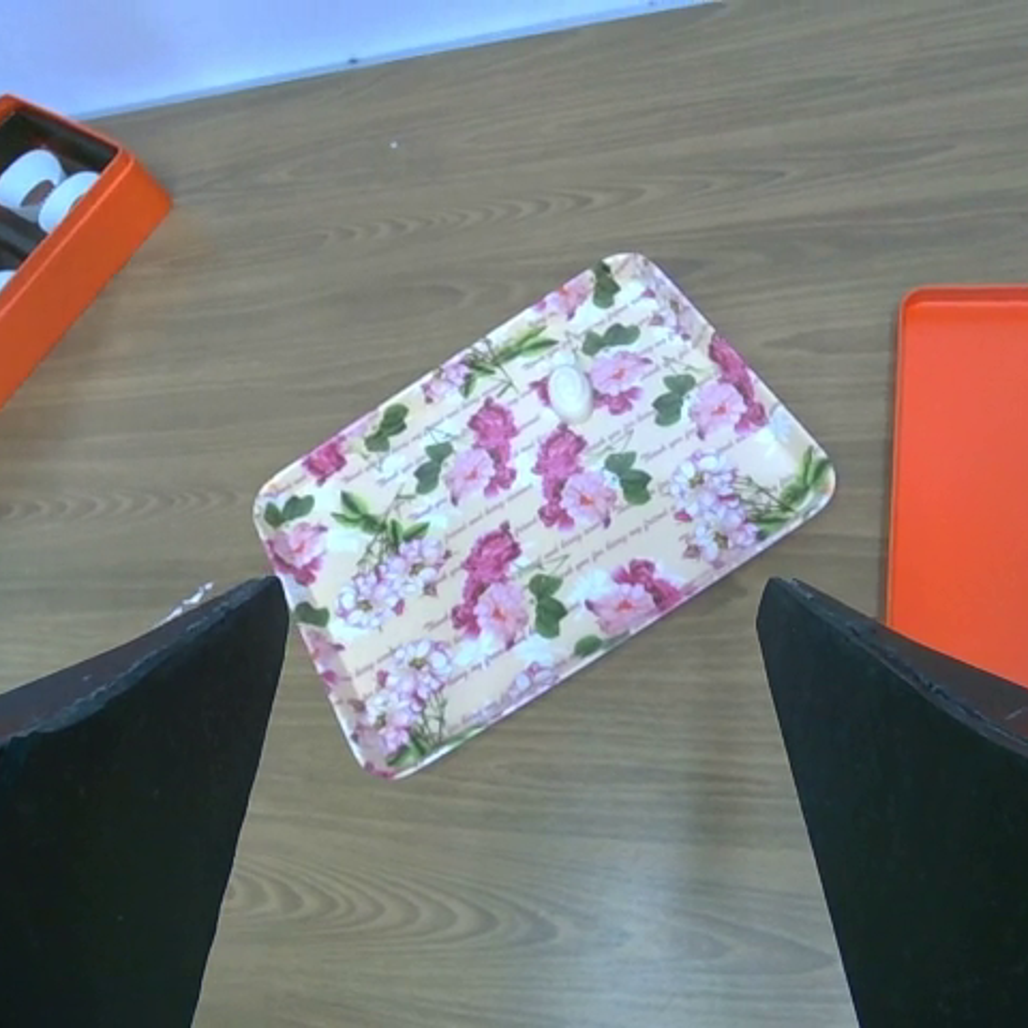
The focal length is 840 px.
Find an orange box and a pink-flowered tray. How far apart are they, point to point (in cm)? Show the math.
Orange box: pixel (63, 266), depth ≈ 64.5 cm
Pink-flowered tray: pixel (467, 547), depth ≈ 48.8 cm
Gap in the image plane ≈ 38.8 cm
Depth gap = 64.5 − 48.8 = 15.7 cm
Distance = √(gap in the image plane² + depth gap²) = √(38.8² + 15.7²) = 41.9 cm
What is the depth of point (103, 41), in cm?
74.0
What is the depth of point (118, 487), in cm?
59.1
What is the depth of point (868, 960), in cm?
11.0
